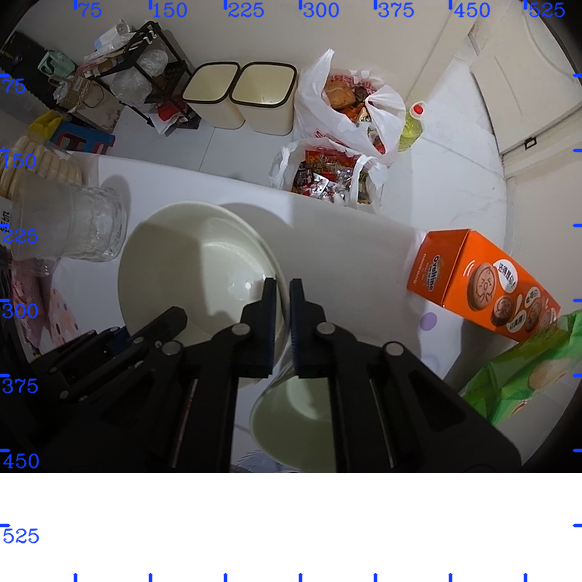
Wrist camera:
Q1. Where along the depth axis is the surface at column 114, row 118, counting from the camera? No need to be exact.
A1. 101 cm.

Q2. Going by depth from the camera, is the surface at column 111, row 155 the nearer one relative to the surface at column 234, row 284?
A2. No.

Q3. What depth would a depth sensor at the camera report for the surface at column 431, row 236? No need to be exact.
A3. 13 cm.

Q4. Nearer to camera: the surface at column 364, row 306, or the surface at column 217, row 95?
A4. The surface at column 364, row 306.

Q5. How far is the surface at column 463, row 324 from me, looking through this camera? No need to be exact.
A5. 13 cm.

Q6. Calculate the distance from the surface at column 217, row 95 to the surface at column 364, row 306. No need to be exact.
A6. 81 cm.

